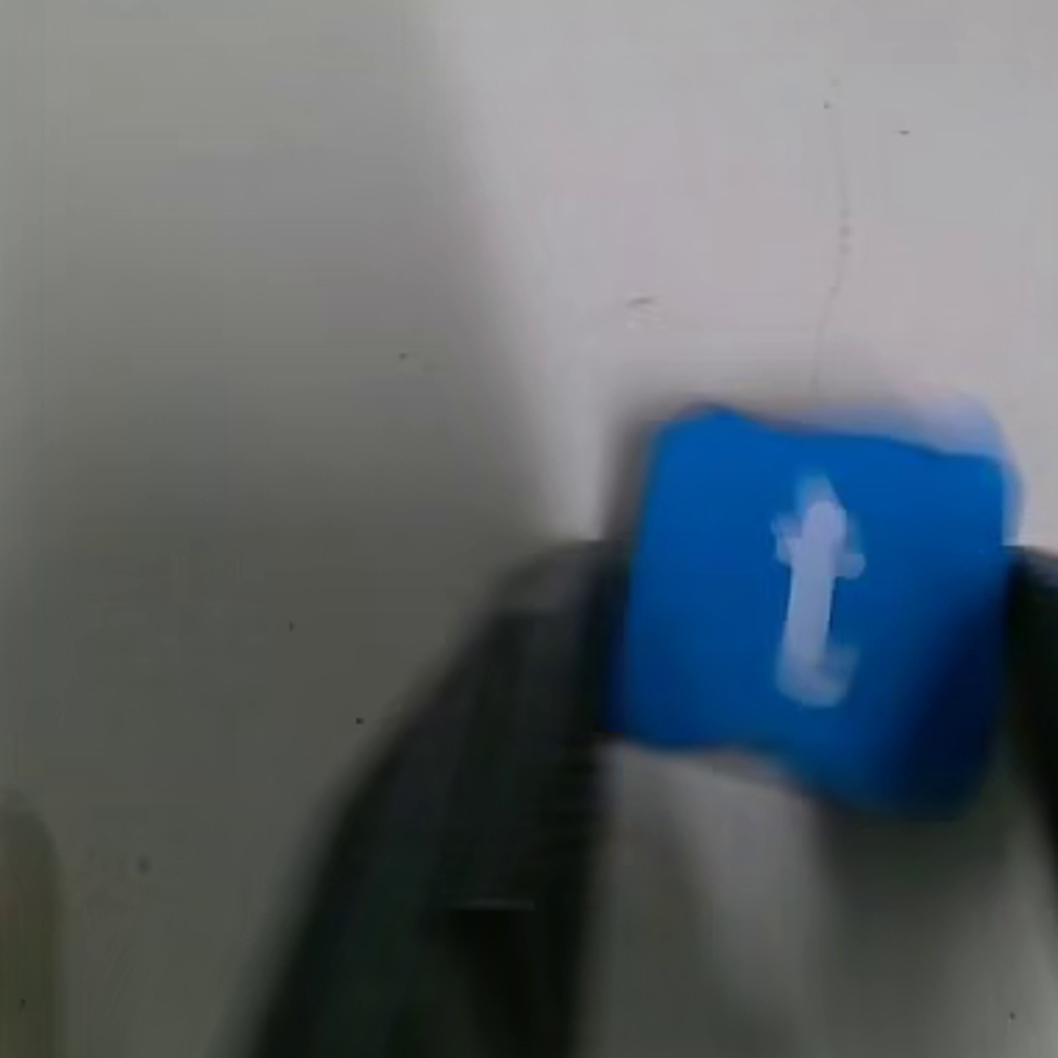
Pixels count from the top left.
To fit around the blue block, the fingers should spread 1.2 in.
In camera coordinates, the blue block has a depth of 3.7 in.
